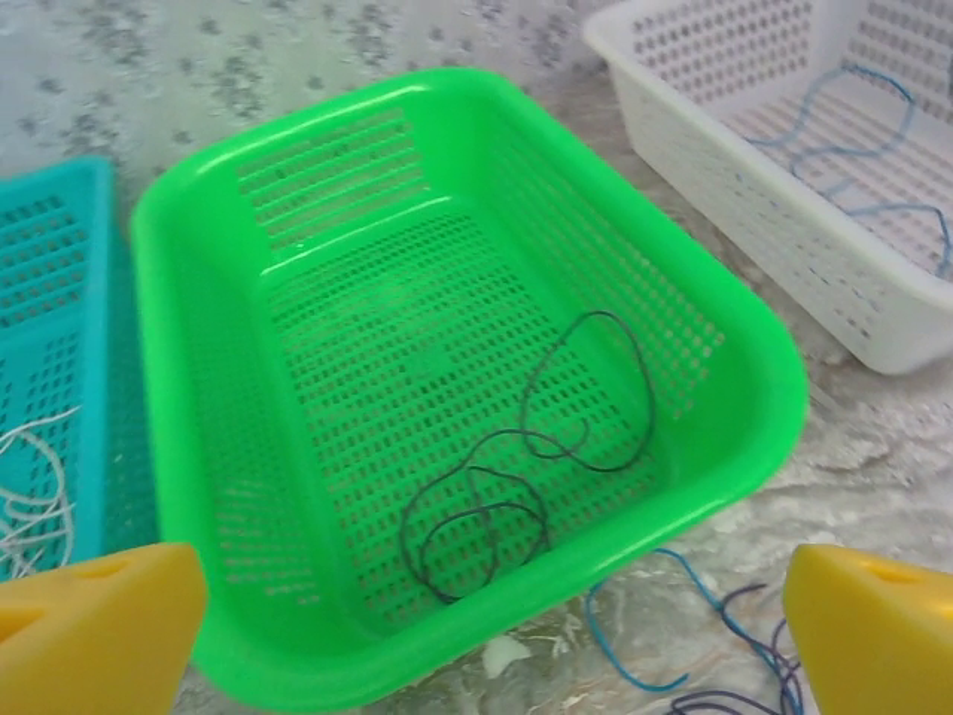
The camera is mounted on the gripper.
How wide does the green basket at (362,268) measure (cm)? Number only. 26.1
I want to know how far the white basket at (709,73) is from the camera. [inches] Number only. 18.8
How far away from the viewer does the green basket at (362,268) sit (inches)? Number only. 17.6
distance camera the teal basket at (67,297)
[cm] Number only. 45.0
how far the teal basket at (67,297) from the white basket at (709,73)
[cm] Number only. 54.4
